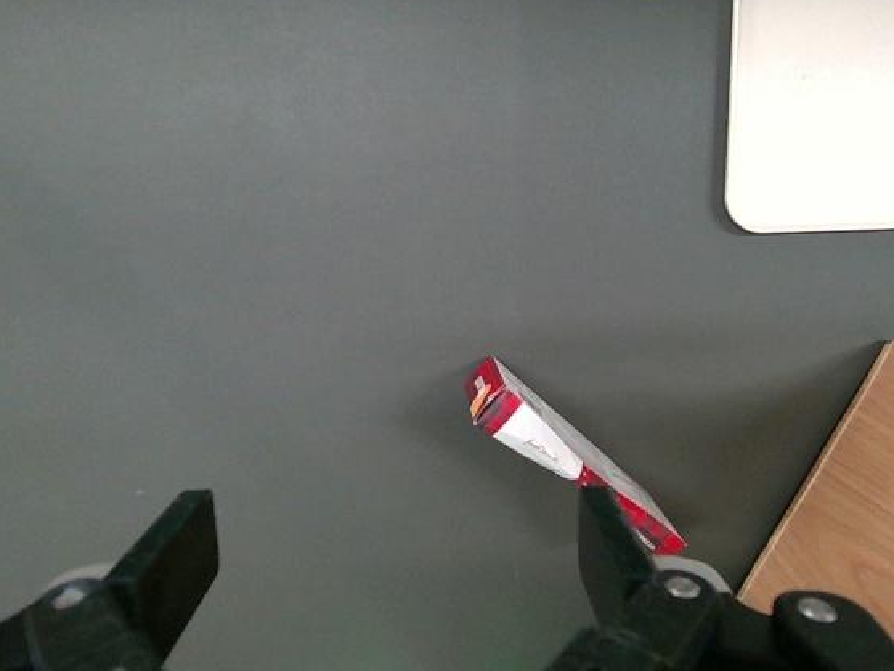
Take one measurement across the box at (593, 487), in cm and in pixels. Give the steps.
Real size: about 22.2 cm
Endpoints: (470, 378), (670, 554)
Apparent size = sqrt((670 - 470)^2 + (554 - 378)^2) = 266 px
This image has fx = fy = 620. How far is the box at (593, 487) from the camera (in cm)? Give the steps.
Distance from the camera = focal length * real size / apparent size = 620 * 22.2 / 266 = 51.7 cm
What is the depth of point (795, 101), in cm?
54.8
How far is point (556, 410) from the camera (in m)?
0.605
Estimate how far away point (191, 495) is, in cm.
14.3
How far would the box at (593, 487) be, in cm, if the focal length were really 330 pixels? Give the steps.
Distance from the camera = focal length * real size / apparent size = 330 * 22.2 / 266 = 27.5 cm
